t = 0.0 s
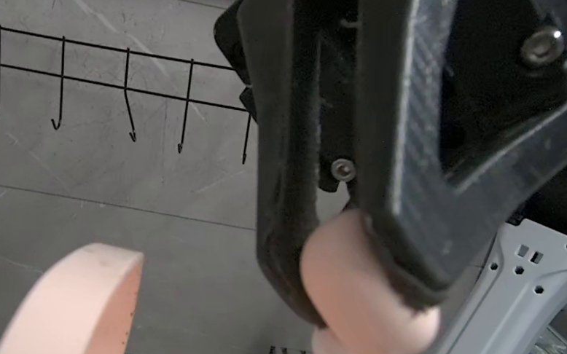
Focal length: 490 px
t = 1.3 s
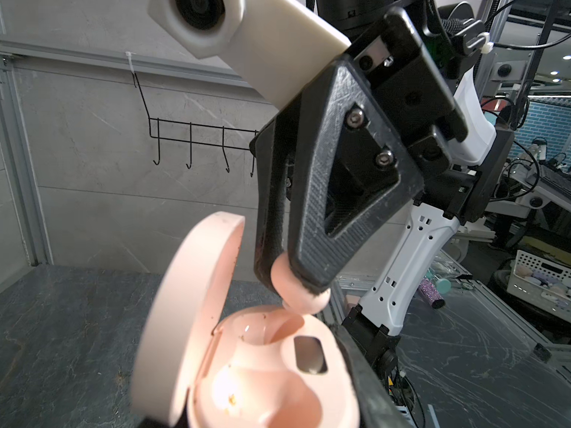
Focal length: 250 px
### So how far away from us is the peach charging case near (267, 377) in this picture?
About 0.068 metres

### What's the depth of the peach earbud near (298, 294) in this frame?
About 0.080 metres

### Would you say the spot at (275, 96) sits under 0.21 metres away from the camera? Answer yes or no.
Yes

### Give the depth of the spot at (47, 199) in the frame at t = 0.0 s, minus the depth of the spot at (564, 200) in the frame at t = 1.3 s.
0.150 metres

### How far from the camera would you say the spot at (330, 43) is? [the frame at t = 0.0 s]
About 0.115 metres

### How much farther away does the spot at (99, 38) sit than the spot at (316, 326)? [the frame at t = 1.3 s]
About 0.411 metres

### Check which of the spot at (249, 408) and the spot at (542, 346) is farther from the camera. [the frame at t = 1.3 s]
The spot at (542, 346)

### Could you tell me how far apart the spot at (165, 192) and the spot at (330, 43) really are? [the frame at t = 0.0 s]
About 0.552 metres

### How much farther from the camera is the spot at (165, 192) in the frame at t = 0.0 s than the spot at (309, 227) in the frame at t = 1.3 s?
0.559 metres

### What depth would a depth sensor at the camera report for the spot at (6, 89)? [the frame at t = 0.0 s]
About 0.565 metres

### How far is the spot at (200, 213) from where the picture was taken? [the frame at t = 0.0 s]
About 0.655 metres

